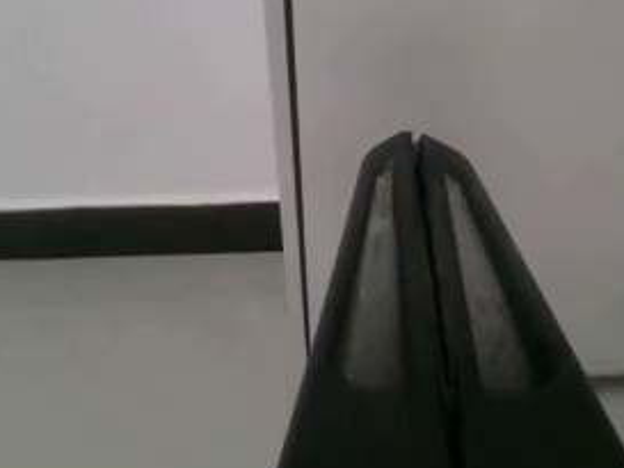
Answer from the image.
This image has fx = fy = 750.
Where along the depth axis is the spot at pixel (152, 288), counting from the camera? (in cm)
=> 91.5 cm
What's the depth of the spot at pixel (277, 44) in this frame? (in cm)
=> 39.1 cm
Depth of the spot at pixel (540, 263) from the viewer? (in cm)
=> 52.8 cm
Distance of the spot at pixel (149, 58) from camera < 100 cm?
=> Yes
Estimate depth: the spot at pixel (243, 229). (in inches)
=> 35.9 in
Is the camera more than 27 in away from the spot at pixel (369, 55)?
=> No
